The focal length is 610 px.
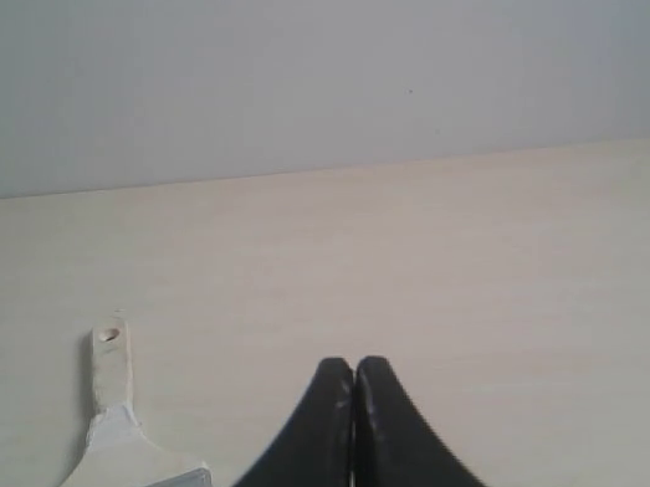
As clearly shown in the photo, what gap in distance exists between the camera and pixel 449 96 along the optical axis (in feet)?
2.14

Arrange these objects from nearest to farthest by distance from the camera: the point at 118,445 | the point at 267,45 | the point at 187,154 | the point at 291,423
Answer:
the point at 291,423 → the point at 118,445 → the point at 267,45 → the point at 187,154

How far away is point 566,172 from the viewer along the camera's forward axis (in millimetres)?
631

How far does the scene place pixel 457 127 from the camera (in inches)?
26.46

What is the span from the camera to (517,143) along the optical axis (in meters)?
0.69

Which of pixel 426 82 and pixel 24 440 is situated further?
pixel 426 82

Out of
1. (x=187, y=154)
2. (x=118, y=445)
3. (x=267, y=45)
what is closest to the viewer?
(x=118, y=445)

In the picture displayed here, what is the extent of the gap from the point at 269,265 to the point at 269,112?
206 millimetres

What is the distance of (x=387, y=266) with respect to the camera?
50.6cm

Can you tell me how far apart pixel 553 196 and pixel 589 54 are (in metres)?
0.17

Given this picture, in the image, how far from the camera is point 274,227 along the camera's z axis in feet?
1.88

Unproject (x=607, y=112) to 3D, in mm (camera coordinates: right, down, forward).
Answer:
(315, -146, 673)

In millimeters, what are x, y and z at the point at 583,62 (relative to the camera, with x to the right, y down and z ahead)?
(274, -192, 639)

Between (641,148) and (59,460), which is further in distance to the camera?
(641,148)

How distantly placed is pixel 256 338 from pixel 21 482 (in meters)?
0.16

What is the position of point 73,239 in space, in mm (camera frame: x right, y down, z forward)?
(-233, -4, 584)

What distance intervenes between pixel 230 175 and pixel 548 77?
362 millimetres

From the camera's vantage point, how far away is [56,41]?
0.60 metres

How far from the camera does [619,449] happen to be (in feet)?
1.10

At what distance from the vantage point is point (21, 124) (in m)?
0.65

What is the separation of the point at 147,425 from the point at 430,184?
372mm

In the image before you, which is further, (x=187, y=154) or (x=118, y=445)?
(x=187, y=154)

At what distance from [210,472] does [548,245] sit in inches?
12.97
